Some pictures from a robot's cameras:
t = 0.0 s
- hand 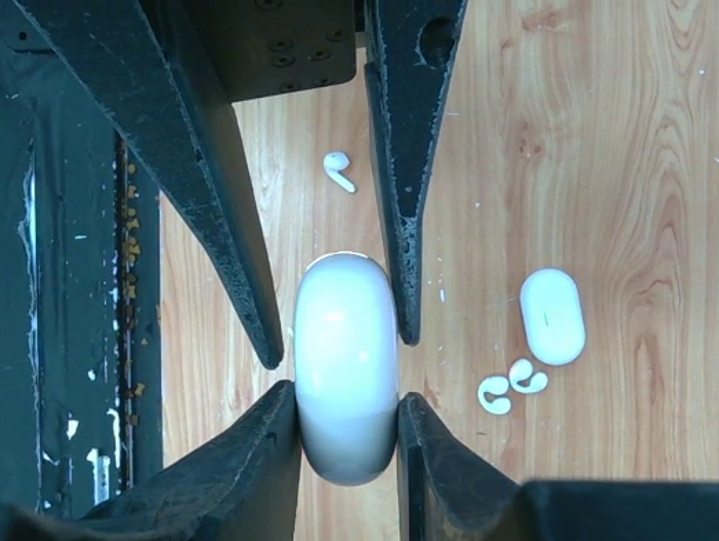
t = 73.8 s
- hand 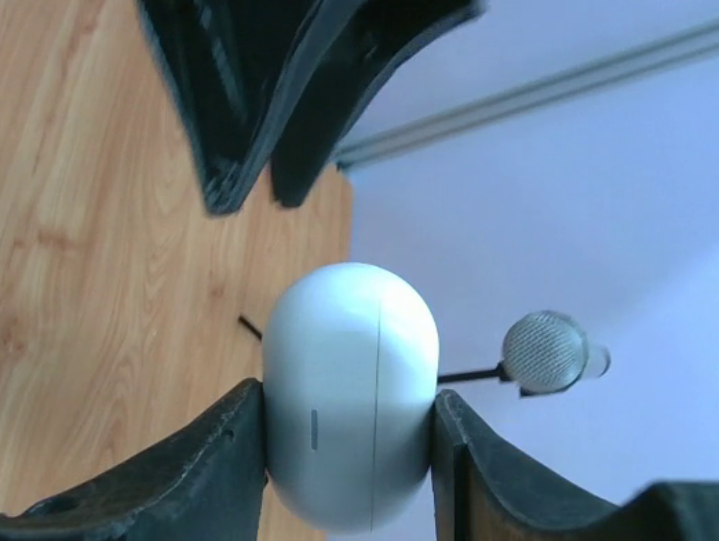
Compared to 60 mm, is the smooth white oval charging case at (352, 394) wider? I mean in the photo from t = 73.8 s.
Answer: no
